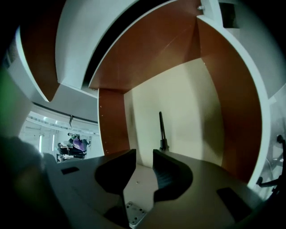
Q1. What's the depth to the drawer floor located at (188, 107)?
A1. 10.7 cm.

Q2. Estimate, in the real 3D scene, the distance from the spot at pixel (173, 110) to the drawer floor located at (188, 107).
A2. 2.9 cm.

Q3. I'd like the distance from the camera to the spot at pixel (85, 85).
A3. 14.4 cm.

